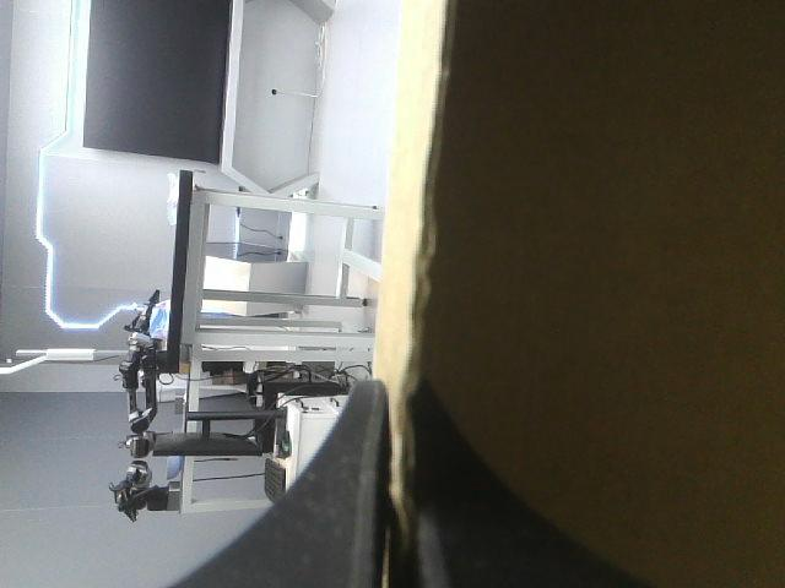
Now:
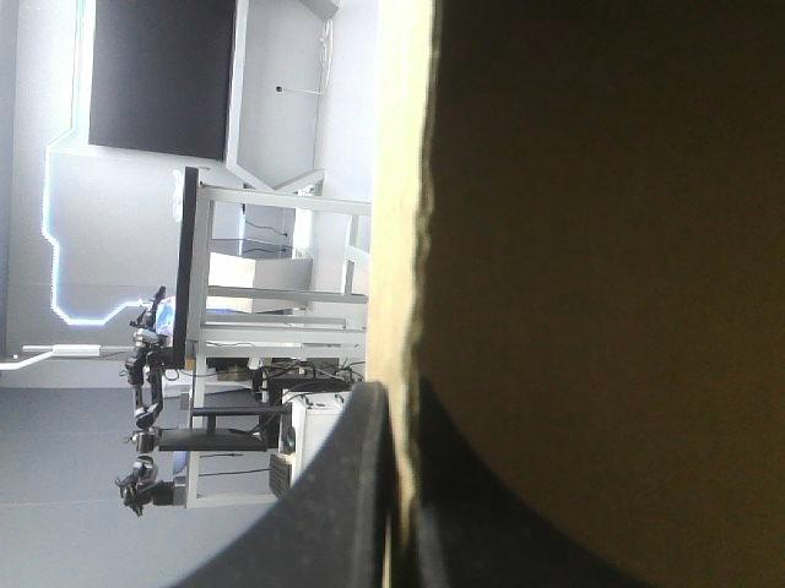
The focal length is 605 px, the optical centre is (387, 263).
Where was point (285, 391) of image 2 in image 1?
[280, 395]
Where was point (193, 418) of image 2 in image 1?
[187, 422]
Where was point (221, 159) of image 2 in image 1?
[216, 162]
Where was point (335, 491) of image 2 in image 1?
on the gripper
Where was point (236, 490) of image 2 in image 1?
[231, 495]
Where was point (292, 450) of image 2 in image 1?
[287, 454]
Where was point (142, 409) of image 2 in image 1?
[137, 414]
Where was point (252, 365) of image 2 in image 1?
[247, 369]
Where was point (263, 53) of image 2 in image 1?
[258, 56]
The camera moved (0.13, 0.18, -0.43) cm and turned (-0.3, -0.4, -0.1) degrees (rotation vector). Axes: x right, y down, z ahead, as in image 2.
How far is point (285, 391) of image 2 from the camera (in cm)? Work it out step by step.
Same point in image 1: (280, 395)
Lens distortion: small
Corrected for the turn = (280, 395) rotated by (0.3, 0.4, 0.1) degrees = (284, 391)
Disparity in x = 284 − 285 = -1 px, too small to triangulate
Estimated depth ≈ 272.7 cm
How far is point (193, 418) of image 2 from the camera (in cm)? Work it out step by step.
Same point in image 1: (187, 422)
Lens distortion: small
Corrected for the turn = (187, 422) rotated by (0.3, 0.4, 0.1) degrees = (192, 418)
Disparity in x = 192 − 193 = -1 px, too small to triangulate
Estimated depth ≈ 257.1 cm
